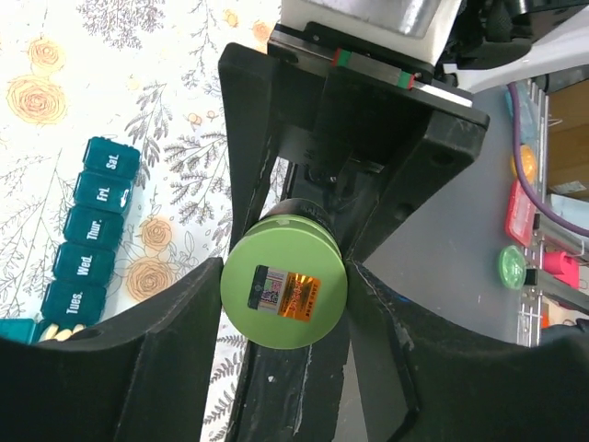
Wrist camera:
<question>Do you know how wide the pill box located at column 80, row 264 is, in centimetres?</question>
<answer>2.7 centimetres</answer>
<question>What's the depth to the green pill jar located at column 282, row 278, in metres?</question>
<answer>0.137 metres</answer>
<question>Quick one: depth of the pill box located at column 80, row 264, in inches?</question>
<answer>10.6 inches</answer>
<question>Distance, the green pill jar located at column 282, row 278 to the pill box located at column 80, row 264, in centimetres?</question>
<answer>20.4 centimetres</answer>
